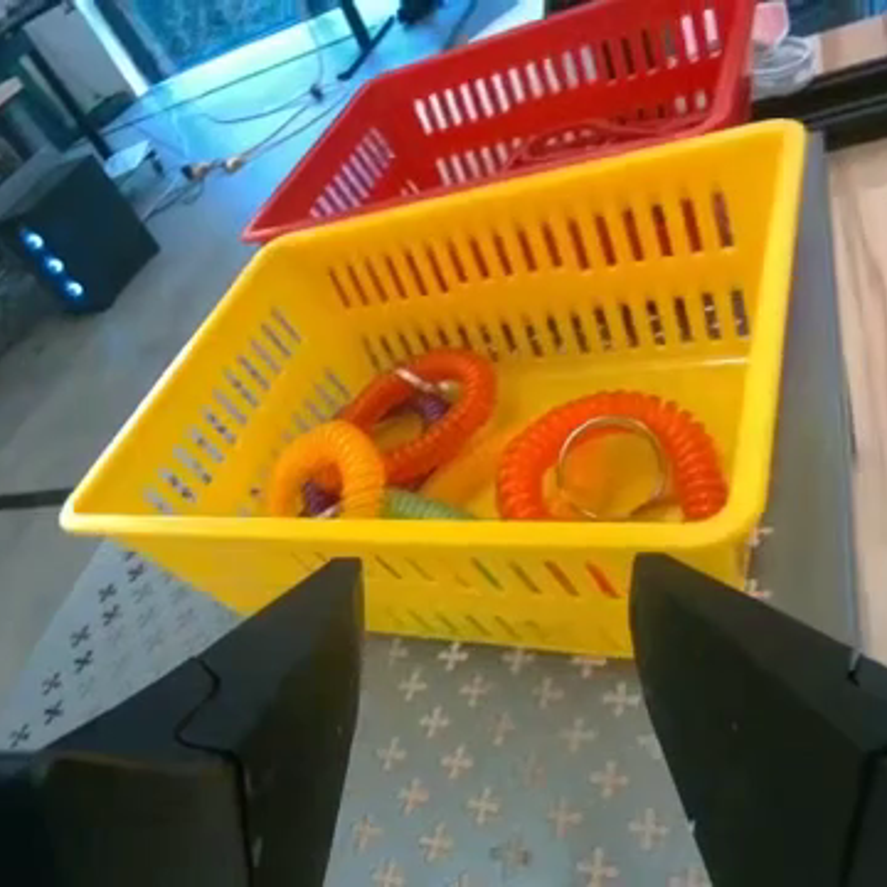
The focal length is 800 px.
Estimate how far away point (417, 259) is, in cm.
22.7
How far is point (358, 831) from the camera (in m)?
0.158
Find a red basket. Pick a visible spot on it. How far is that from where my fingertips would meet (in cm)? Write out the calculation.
Where the fingertips would meet: at (508, 591), depth: about 11.0 cm
Red basket: at (617, 75), depth: about 27.8 cm
Ahead = object depth - fingertip depth = 27.8 - 11.0 = 16.8 cm
Right of the fingertips: about 5.4 cm
Down from the fingertips: about -15.1 cm
Total distance = sqrt(ahead^2 + right^2 + down^2) = sqrt(16.8^2 + 5.4^2 + (-15.1)^2) = 23.2 cm
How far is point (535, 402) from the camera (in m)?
0.227
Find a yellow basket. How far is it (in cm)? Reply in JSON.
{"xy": [595, 269], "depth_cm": 20.9}
